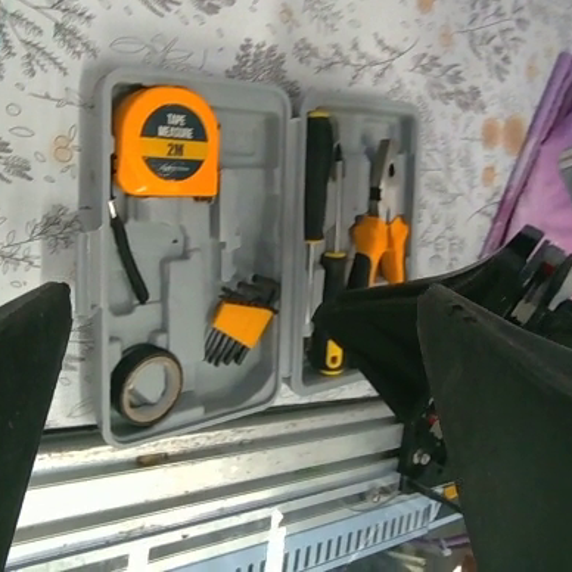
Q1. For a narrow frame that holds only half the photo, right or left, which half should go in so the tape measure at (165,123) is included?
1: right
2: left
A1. 2: left

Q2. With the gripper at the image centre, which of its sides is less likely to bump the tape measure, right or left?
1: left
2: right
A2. 2: right

